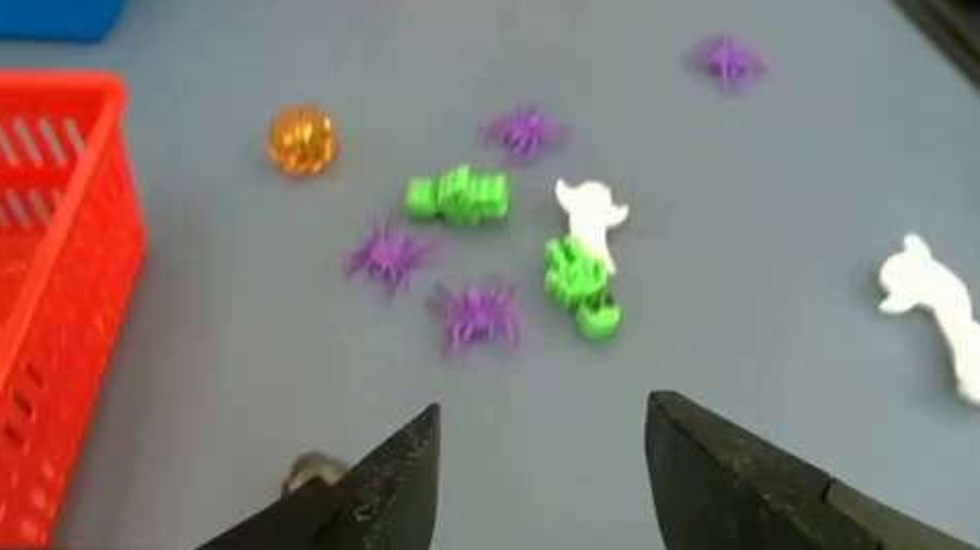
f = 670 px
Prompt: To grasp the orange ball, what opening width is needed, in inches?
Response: 0.9 inches.

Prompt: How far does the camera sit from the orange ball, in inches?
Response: 9.1 inches.

